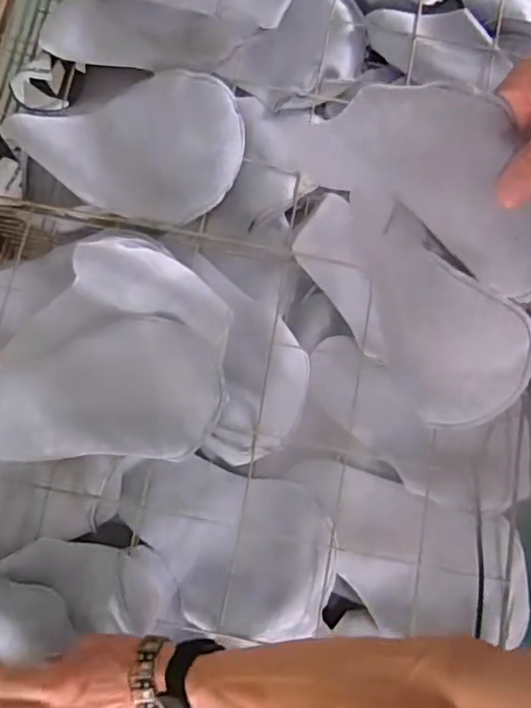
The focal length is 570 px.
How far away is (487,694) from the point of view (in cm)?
29.1

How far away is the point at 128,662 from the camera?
0.46 m

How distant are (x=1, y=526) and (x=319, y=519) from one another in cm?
34.2

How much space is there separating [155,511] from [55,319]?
22.9cm

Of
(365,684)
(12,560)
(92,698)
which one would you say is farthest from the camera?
(12,560)

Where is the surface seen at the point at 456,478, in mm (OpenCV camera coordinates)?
(202, 131, 616)

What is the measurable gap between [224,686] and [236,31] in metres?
0.65

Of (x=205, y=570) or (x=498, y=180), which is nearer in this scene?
(x=498, y=180)

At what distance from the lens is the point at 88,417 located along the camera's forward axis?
58.1 cm

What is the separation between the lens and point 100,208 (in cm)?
63.7

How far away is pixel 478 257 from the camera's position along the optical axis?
1.268 feet

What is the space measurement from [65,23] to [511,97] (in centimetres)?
58.1

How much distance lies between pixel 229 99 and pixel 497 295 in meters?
0.38

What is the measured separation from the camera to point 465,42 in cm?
68.9

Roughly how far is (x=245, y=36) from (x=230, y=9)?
3.2cm

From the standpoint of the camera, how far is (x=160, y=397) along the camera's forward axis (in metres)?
0.57

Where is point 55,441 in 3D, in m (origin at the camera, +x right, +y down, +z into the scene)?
(-0.219, 0.091, 0.583)

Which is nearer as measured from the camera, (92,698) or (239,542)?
(92,698)

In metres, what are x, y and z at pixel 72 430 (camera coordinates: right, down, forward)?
(-0.200, 0.079, 0.582)

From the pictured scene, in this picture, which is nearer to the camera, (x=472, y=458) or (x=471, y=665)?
(x=471, y=665)

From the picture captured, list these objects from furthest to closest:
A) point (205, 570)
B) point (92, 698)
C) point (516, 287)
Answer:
1. point (205, 570)
2. point (92, 698)
3. point (516, 287)

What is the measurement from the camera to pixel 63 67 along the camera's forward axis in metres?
0.67

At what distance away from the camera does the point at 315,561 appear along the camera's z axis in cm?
59.5
